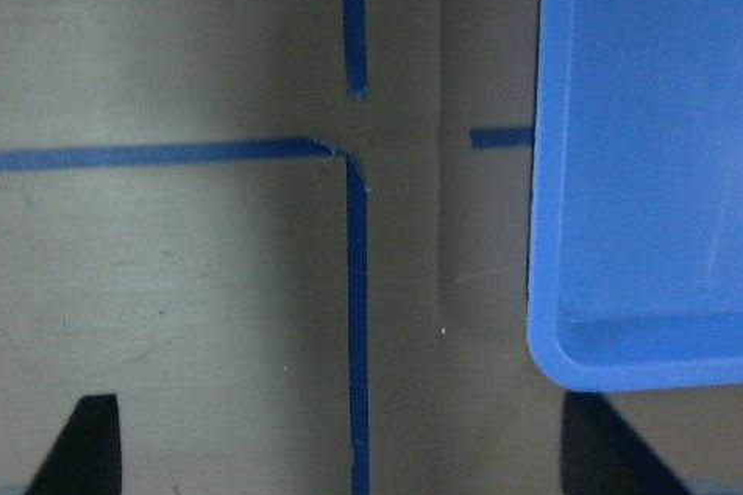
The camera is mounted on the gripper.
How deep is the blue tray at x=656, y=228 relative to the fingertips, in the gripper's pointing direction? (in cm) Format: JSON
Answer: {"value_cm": 21.1}
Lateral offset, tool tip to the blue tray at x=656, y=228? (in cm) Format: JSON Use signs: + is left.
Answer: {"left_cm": -17.4}
